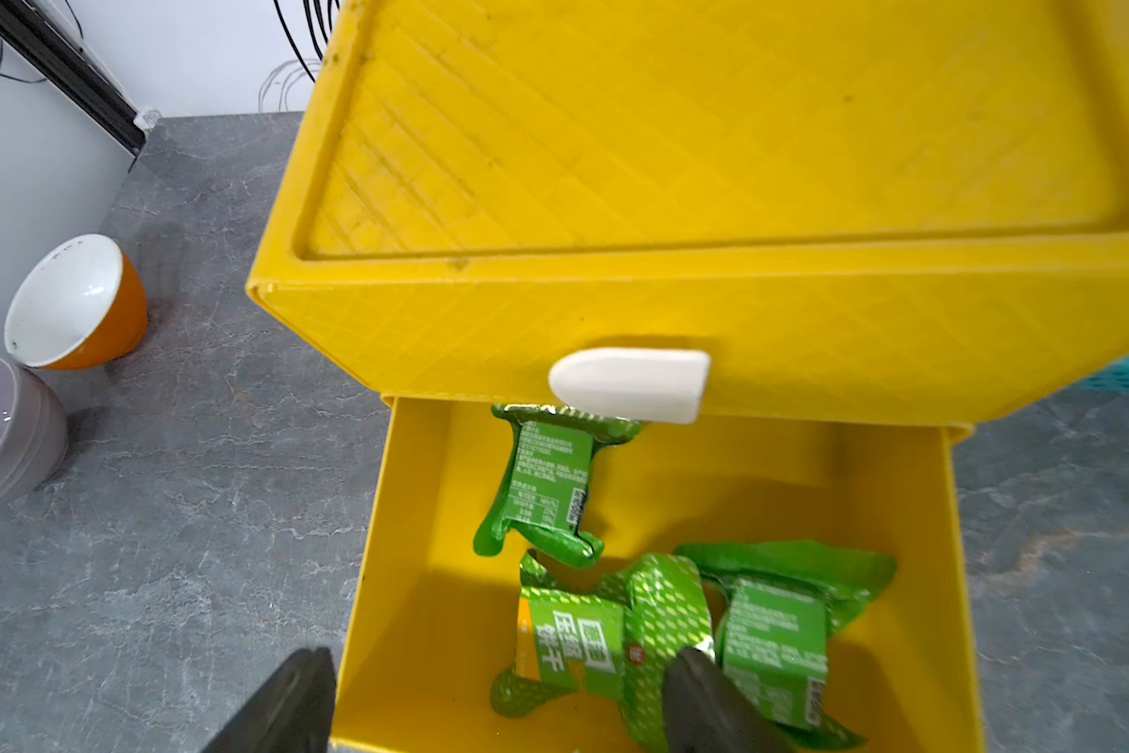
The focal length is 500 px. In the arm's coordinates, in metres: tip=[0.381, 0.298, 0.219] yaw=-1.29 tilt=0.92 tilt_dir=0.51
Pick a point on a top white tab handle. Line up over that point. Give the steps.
Top white tab handle: at (642, 384)
Spot straight below the gripper: (578, 653)
Offset right in the picture ≈ 0.031 m
Offset up in the picture ≈ 0.059 m
Picture right, in the arm's axes = (cos(yaw), sin(yaw)) = (cos(-1.29), sin(-1.29)) = (0.277, -0.961)
Picture up, in the arm's axes = (-sin(yaw), cos(yaw)) = (0.961, 0.277)
Move = offset right · picture right + offset up · picture up = 0.031 · (0.277, -0.961) + 0.059 · (0.961, 0.277) = (0.065, -0.013) m
Goal = tip + move = (0.381, 0.298) + (0.065, -0.013) = (0.446, 0.285) m
Distance to move = √(0.065² + (-0.013)²) = 0.066 m
Lined up before moving (within 0.02 m)? 0.066 ≥ 0.02, so no
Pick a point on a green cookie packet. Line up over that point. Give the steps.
Green cookie packet: at (543, 493)
Spot straight below the gripper: (578, 653)
Offset right in the picture ≈ -0.012 m
Offset up in the picture ≈ 0.056 m
Picture right, in the arm's axes = (cos(yaw), sin(yaw)) = (cos(-1.29), sin(-1.29)) = (0.277, -0.961)
Picture up, in the arm's axes = (-sin(yaw), cos(yaw)) = (0.961, 0.277)
Move = offset right · picture right + offset up · picture up = -0.012 · (0.277, -0.961) + 0.056 · (0.961, 0.277) = (0.050, 0.027) m
Goal = tip + move = (0.381, 0.298) + (0.050, 0.027) = (0.431, 0.325) m
Distance to move = √(0.050² + 0.027²) = 0.057 m
Lined up before moving (within 0.02 m)? 0.057 ≥ 0.02, so no
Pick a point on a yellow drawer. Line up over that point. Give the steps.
Yellow drawer: at (727, 477)
Spot straight below the gripper: (578, 653)
Offset right in the picture ≈ 0.064 m
Offset up in the picture ≈ 0.063 m
Picture right, in the arm's axes = (cos(yaw), sin(yaw)) = (cos(-1.29), sin(-1.29)) = (0.277, -0.961)
Picture up, in the arm's axes = (-sin(yaw), cos(yaw)) = (0.961, 0.277)
Move = offset right · picture right + offset up · picture up = 0.064 · (0.277, -0.961) + 0.063 · (0.961, 0.277) = (0.078, -0.044) m
Goal = tip + move = (0.381, 0.298) + (0.078, -0.044) = (0.459, 0.254) m
Distance to move = √(0.078² + (-0.044)²) = 0.090 m
Lined up before moving (within 0.02 m)? 0.090 ≥ 0.02, so no
